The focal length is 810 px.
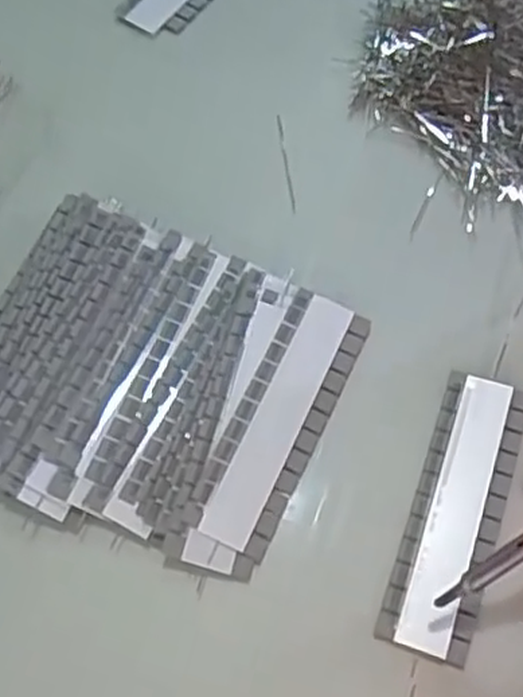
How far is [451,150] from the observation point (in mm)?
438

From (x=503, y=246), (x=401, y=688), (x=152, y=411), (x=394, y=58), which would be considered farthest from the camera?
(x=394, y=58)

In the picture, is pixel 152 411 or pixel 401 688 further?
pixel 152 411

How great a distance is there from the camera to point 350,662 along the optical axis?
333mm

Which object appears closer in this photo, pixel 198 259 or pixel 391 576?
pixel 391 576

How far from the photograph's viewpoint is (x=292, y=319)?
0.390m

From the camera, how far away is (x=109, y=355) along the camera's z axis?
37.6cm

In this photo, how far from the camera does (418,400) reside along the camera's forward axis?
0.382 metres

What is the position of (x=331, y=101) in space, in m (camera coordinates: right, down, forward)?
(0.039, -0.139, 0.457)

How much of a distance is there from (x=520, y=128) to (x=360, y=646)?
0.937ft

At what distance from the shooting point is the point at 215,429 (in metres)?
0.365

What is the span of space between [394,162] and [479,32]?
0.320ft

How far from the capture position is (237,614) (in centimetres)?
34.0

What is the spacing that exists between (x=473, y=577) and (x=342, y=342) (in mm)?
128

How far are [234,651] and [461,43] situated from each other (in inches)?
13.70

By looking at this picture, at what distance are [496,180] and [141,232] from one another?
0.190m

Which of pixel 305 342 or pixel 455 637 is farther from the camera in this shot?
pixel 305 342

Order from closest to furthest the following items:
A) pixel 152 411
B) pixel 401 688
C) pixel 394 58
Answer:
pixel 401 688, pixel 152 411, pixel 394 58

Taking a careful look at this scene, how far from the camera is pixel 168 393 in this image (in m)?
0.373

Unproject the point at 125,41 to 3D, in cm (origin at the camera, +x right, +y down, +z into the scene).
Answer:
(-7.9, -17.9, 47.7)

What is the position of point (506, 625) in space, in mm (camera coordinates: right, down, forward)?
(102, 116, 338)

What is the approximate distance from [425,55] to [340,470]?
247 mm

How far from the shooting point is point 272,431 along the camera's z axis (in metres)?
0.369
